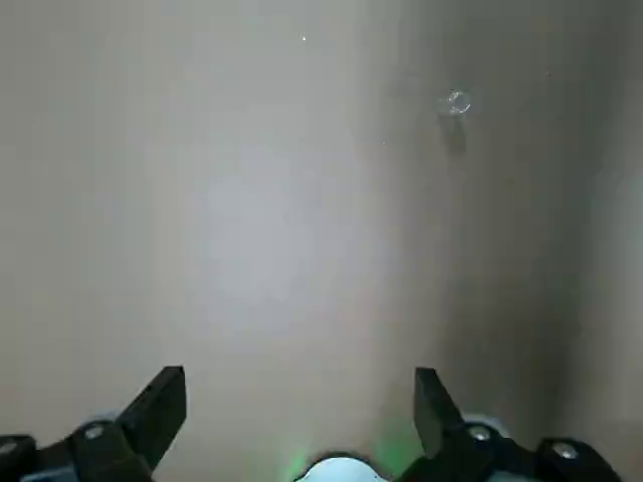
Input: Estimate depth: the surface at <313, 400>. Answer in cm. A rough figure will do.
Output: 68 centimeters.
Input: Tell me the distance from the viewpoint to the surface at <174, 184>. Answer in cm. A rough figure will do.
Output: 58 centimeters.
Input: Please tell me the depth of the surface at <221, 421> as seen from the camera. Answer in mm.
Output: 702 millimeters.
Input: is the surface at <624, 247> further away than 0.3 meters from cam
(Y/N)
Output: Y.
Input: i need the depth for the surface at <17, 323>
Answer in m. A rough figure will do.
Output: 0.65 meters.
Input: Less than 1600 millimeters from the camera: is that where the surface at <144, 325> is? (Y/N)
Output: Y.
